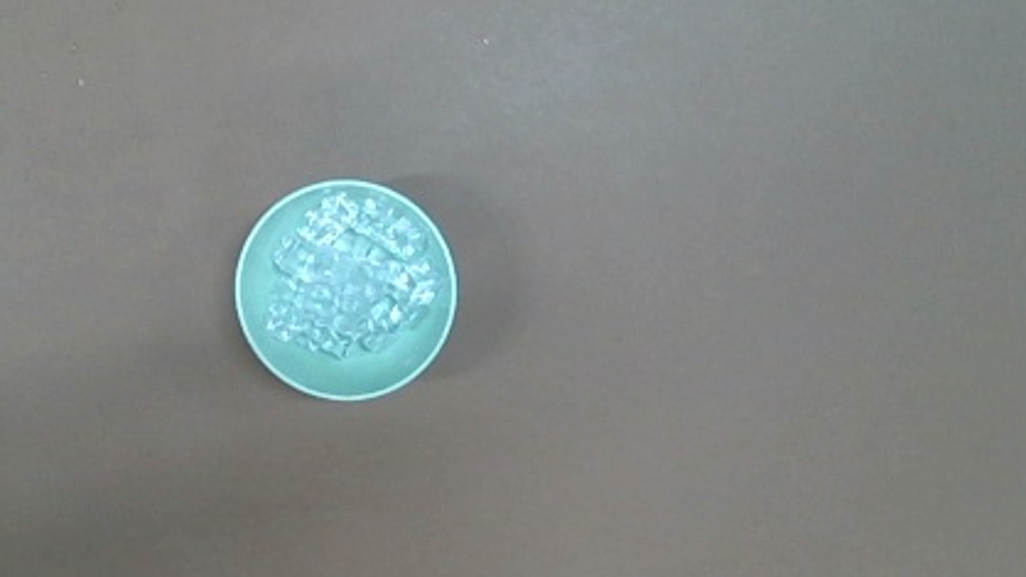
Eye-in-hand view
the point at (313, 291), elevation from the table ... 0.028 m
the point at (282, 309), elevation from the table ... 0.028 m
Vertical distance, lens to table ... 0.623 m
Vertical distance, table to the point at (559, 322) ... 0.000 m
